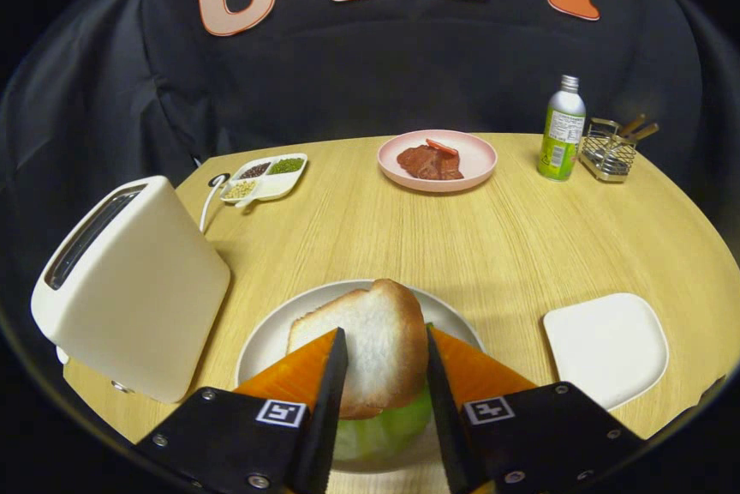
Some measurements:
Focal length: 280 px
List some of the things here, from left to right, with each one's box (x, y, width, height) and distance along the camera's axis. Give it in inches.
white divided tray: [220, 153, 88, 54]; 18.2 in
white round plate: [235, 279, 251, 194]; 8.0 in
pink plate: [378, 130, 119, 63]; 18.5 in
brown meat slice: [397, 146, 43, 34]; 17.6 in
brown meat slice: [437, 150, 26, 30]; 17.6 in
green bottle: [537, 75, 49, 106]; 12.8 in
metal wire basket: [579, 118, 58, 64]; 14.4 in

